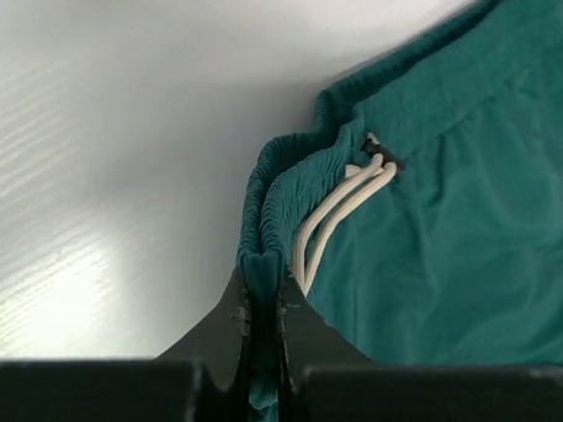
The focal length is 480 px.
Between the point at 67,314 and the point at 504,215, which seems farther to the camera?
the point at 504,215

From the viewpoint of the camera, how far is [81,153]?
23.4cm

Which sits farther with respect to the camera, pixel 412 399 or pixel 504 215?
pixel 504 215

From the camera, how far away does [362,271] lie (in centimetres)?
31.7

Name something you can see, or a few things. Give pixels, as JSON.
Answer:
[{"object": "drawstring", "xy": [335, 204]}]

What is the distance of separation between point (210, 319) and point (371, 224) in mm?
223

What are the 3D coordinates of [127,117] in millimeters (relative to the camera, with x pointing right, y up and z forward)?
(-77, 47, 237)

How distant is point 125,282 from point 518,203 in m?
0.285

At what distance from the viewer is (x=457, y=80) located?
12.05 inches

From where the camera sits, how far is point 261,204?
173 millimetres

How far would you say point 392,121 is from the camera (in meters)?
0.288

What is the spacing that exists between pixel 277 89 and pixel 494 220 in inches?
7.81

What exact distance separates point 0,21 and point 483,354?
401 millimetres

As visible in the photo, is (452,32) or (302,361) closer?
(302,361)

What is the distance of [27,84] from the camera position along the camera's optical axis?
0.213m

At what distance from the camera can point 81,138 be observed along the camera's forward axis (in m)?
0.232

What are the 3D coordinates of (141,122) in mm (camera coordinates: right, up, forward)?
(-71, 45, 241)

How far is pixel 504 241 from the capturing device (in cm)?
37.6
